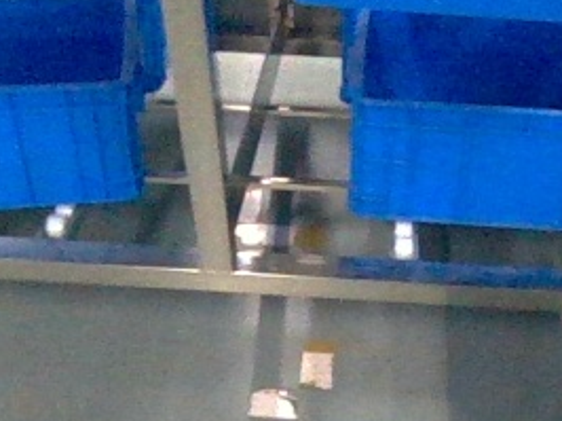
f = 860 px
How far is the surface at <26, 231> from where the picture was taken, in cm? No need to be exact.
140 cm.
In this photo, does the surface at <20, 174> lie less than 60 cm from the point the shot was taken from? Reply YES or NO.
NO.
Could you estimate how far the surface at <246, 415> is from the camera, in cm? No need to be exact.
119 cm.
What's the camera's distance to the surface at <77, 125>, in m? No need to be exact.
1.07 m.
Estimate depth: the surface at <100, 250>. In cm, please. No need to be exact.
107 cm.
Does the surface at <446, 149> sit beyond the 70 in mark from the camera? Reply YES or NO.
NO.
